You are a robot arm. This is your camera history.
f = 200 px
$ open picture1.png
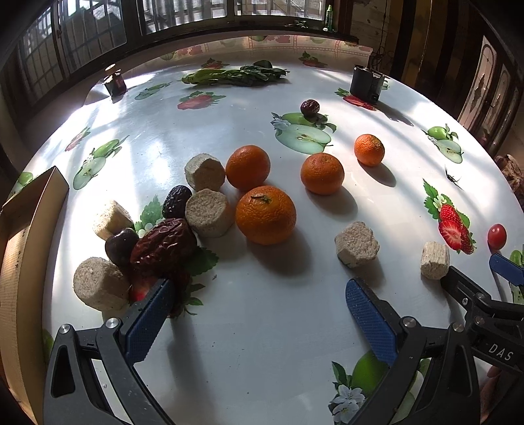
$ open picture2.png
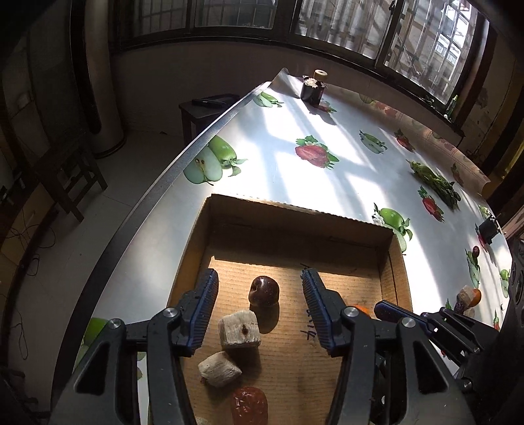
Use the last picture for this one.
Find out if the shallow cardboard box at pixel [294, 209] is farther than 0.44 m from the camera no
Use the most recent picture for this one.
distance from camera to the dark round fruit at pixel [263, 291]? Approximately 0.150 m.
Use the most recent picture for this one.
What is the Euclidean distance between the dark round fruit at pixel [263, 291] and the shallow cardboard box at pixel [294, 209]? Roughly 0.078 m.
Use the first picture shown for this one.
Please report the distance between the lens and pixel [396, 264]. The camera is 0.116 m from pixel [396, 264].
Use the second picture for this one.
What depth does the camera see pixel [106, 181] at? I'd estimate 1.141 m.
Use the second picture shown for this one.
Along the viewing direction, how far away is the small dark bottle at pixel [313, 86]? That's 0.412 m.
